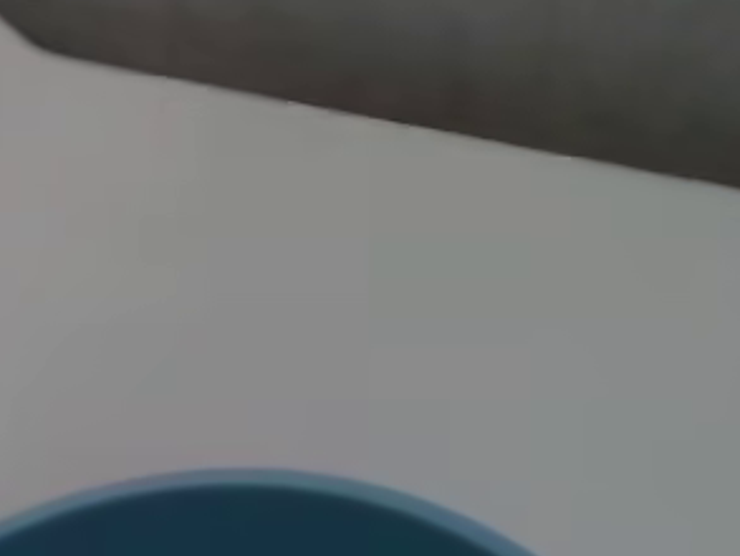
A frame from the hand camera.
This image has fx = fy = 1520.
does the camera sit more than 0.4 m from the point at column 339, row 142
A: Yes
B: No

A

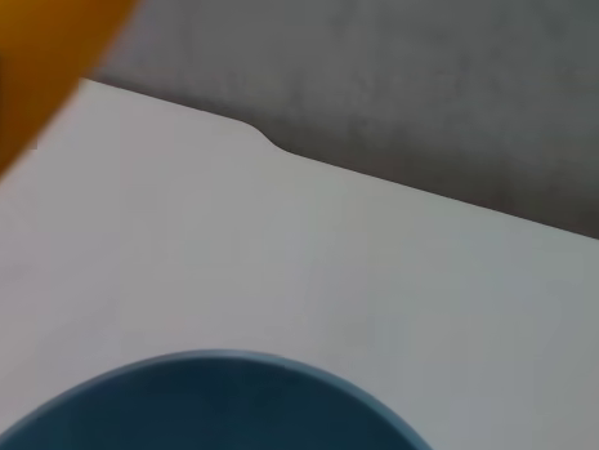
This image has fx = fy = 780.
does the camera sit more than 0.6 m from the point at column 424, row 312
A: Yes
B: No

B

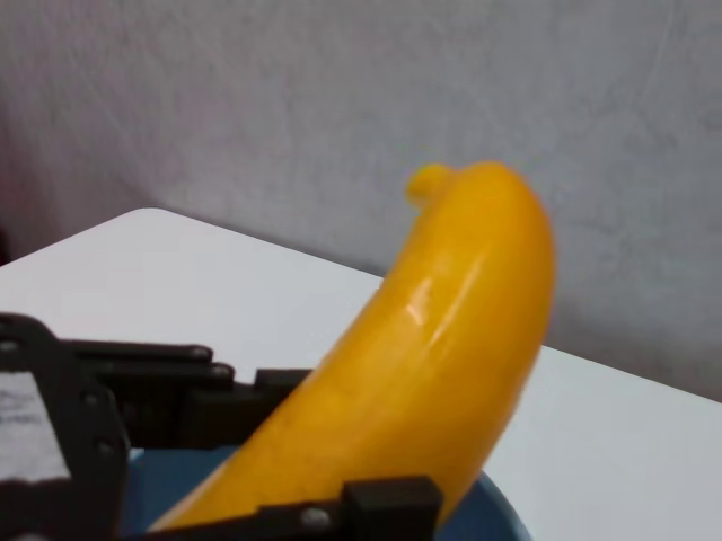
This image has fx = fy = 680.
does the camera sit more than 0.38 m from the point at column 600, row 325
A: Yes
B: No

A

